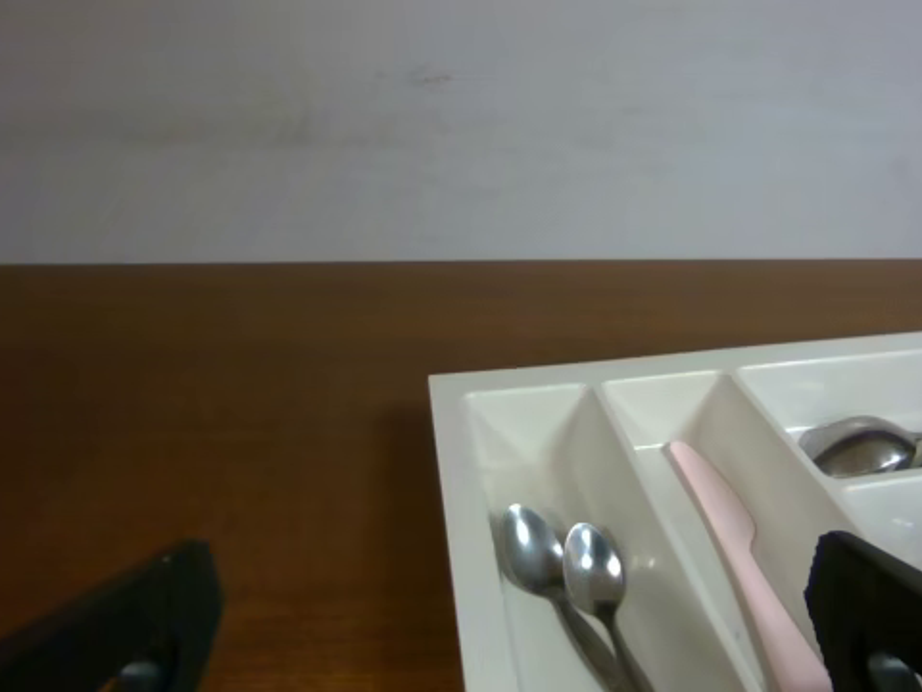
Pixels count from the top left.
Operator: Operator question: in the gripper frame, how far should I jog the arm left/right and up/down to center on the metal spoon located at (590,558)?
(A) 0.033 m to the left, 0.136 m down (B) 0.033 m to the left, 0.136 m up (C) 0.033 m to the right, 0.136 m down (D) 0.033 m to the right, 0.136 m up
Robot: (C)
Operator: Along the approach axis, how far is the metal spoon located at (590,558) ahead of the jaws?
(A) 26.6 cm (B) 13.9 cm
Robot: (B)
